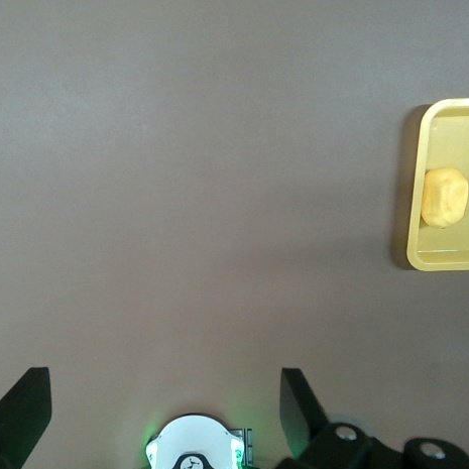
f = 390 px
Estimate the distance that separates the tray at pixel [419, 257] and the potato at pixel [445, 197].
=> approx 105 mm
